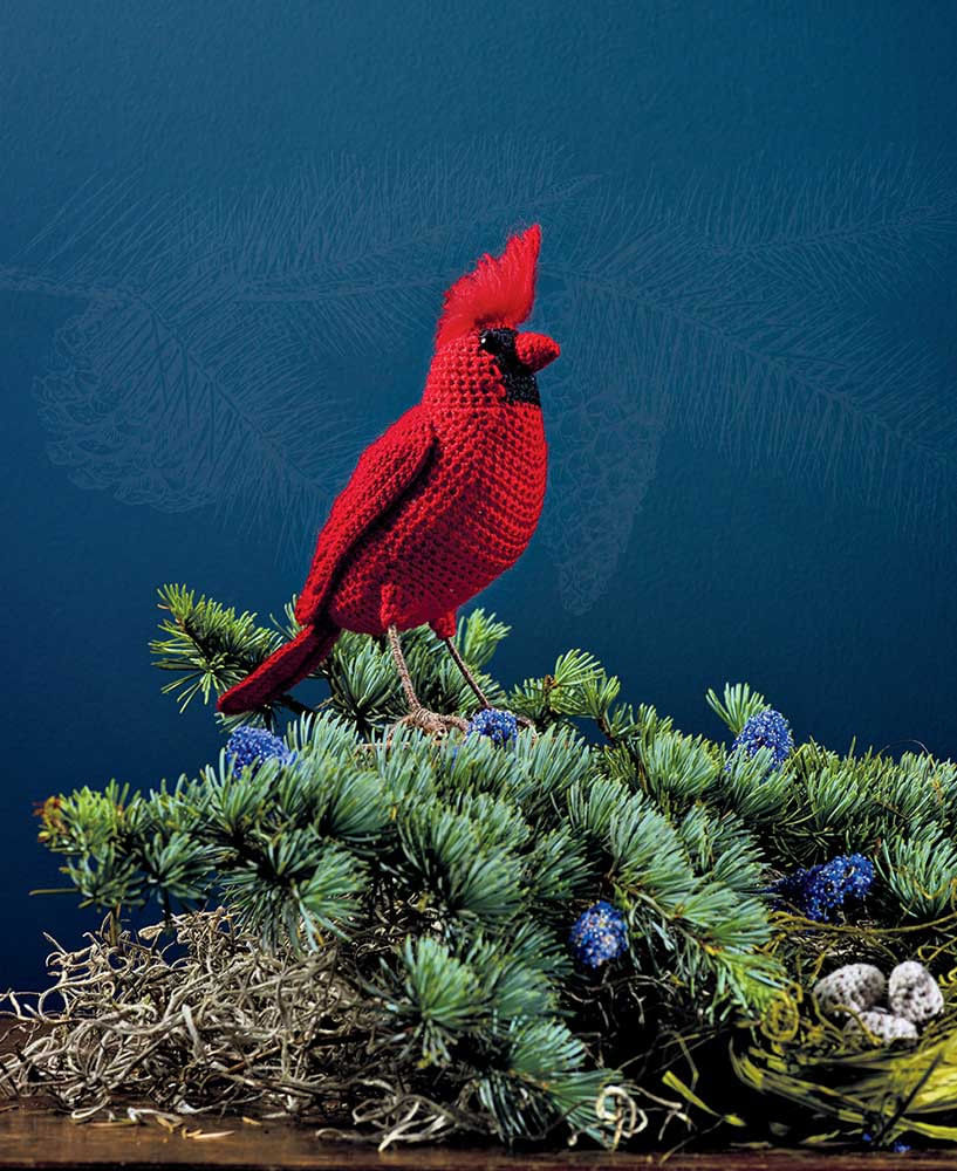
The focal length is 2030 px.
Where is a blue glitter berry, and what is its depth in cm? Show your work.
Pixel: (827, 885)
Endpoints: (779, 897), (873, 871)
Span in pixels = √((873 - 779)² + (897 - 871)²) = 98 px
Real span ≈ 3.4 cm
Depth = focal length · real span / span in pixels = 2030 · 3.4 / 98 = 70.4 cm
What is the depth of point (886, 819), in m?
0.760
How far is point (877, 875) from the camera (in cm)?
73.0
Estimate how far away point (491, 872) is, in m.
0.626
